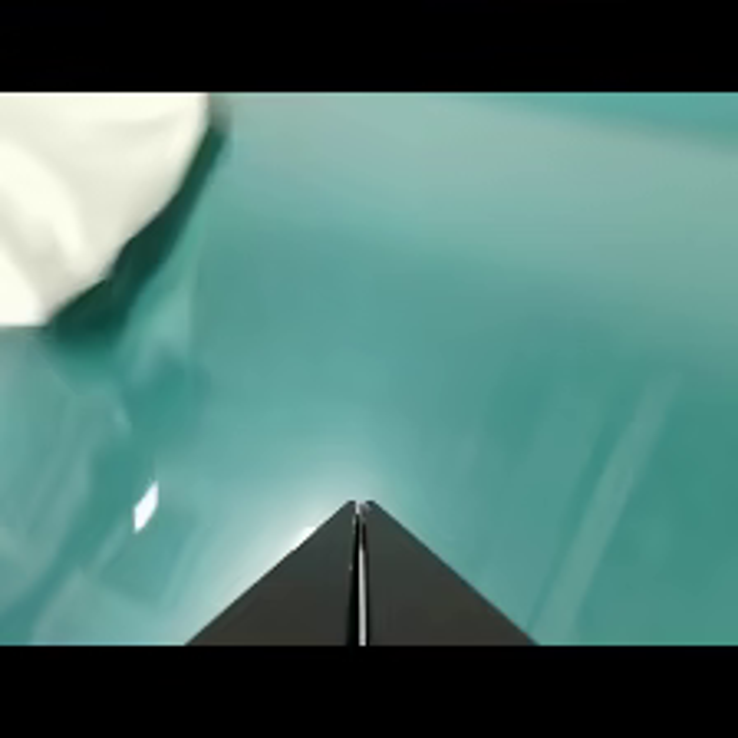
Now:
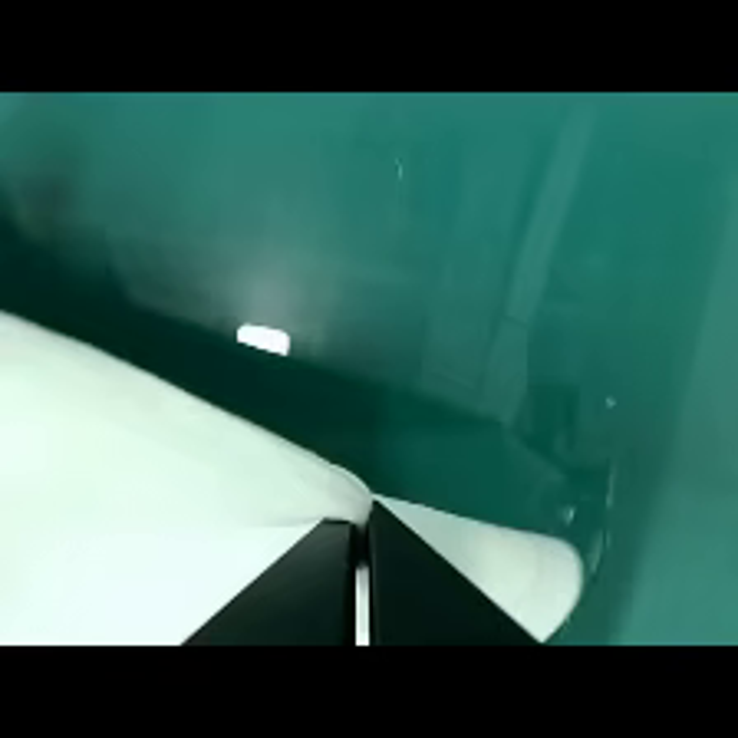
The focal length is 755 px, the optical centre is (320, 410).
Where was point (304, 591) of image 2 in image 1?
on the gripper
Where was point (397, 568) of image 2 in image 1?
on the gripper
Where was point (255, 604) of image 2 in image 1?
on the gripper
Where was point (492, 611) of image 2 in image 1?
on the gripper
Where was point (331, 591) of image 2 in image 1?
on the gripper
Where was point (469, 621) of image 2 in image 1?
on the gripper
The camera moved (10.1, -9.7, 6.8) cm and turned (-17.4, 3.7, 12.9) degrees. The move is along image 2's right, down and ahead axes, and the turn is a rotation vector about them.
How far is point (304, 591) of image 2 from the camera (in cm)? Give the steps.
Match in image 1: it moves with the camera, so can't triangulate
Estimated depth ≈ 12.0 cm
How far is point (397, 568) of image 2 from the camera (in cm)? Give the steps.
Match in image 1: it moves with the camera, so can't triangulate
Estimated depth ≈ 13.3 cm
